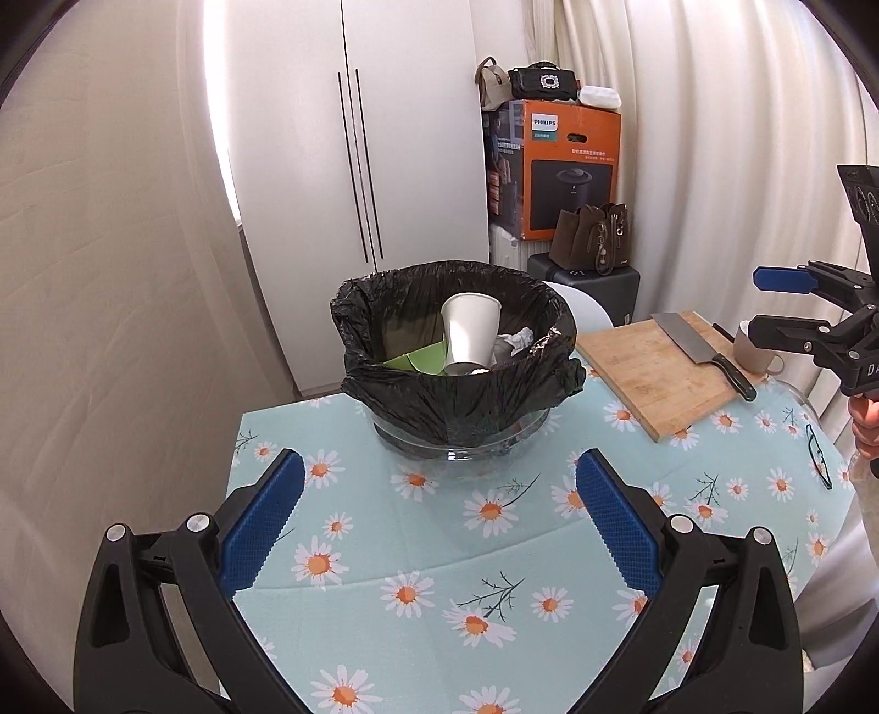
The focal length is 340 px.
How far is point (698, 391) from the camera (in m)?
0.43
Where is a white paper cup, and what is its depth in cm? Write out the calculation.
Position in the image: (471, 316)
Edge pixels: (444, 335), (497, 331)
Size in the image = √((497 - 444)² + (335 - 331)²) = 53 px
Physical size ≈ 6.4 cm
Depth = focal length × physical size / size in the image = 340 × 6.4 / 53 = 41.1 cm
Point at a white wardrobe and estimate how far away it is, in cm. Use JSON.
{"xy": [355, 124], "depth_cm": 100.5}
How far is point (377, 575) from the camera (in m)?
0.30
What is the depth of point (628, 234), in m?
1.04
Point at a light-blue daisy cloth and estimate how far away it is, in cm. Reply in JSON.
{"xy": [410, 586], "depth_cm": 28.6}
